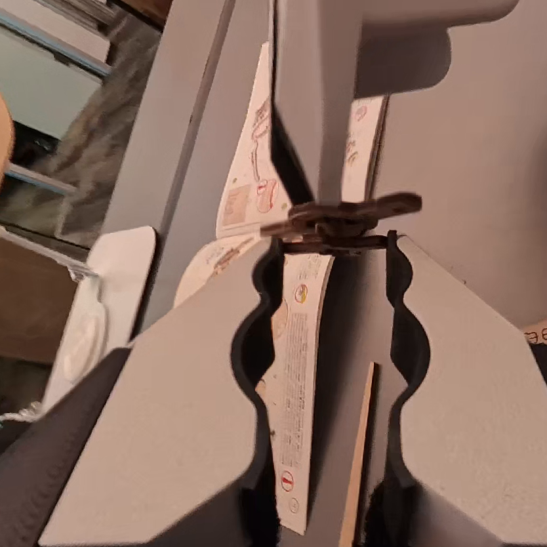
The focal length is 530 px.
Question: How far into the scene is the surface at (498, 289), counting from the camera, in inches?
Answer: Its depth is about 7.2 inches.

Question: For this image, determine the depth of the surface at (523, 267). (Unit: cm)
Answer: It's about 17.7 centimeters away.

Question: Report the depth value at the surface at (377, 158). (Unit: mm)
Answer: Looks like 260 millimeters.

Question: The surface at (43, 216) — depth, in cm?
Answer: Looks like 454.4 centimeters.

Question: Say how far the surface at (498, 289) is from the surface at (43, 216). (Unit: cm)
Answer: Close to 477.1 centimeters.

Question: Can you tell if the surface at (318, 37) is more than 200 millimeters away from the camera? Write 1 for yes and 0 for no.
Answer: 0

